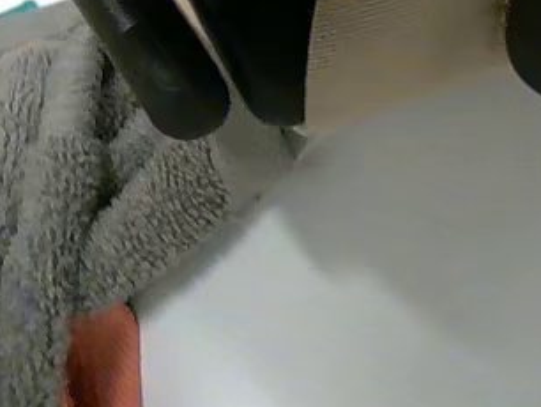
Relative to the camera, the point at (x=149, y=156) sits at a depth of 0.19 m.
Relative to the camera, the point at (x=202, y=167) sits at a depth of 0.18 m.
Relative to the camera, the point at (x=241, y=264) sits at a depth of 0.19 m.
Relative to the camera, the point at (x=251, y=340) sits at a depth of 0.18 m.
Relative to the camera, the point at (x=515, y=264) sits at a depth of 0.14 m.
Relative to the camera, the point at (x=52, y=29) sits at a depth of 0.26 m.
